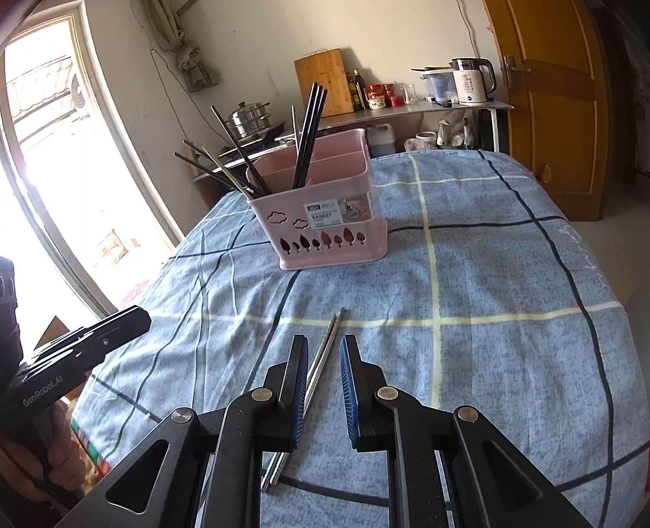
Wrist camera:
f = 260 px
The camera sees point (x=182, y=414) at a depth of 6 centimeters.
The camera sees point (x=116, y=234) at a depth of 315 centimeters.
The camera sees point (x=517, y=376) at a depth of 15 centimeters.
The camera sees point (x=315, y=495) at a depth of 13 centimeters.
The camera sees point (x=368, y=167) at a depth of 27 centimeters.
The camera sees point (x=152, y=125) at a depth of 114 centimeters.
